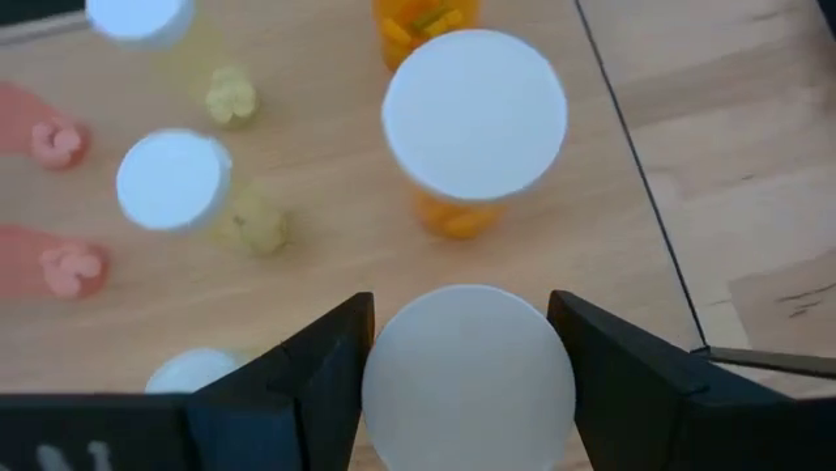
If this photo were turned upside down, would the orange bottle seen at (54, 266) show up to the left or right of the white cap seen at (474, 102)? right
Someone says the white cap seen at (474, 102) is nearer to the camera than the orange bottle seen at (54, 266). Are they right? yes
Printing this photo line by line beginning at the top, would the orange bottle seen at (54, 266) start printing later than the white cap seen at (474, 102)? yes
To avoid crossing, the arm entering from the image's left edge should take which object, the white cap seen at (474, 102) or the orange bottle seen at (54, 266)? the orange bottle
